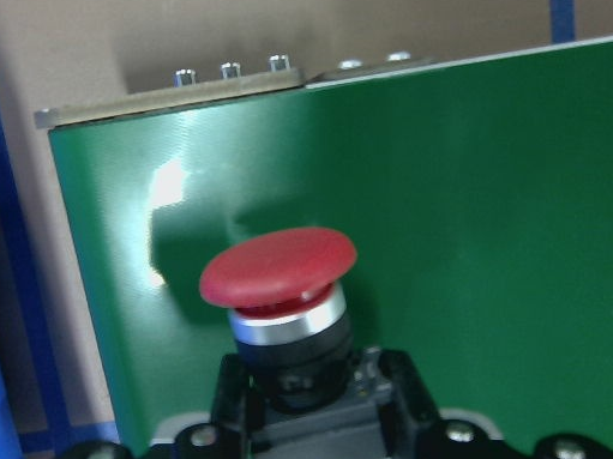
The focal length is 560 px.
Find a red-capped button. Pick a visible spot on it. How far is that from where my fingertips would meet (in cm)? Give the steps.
Where the fingertips would meet: pixel (323, 384), depth ~ 16.0 cm
Red-capped button: pixel (275, 267), depth ~ 14.2 cm
Forward = object depth - fingertip depth = 14.2 - 16.0 = -1.8 cm
Right of the fingertips ~ -1.4 cm
Down from the fingertips ~ -3.6 cm
Distance = sqrt(forward**2 + right**2 + down**2) = sqrt((-1.8)**2 + (-1.4)**2 + (-3.6)**2) = 4.3 cm
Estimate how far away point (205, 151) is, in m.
0.166
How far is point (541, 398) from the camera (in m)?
0.183
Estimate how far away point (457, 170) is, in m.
0.170
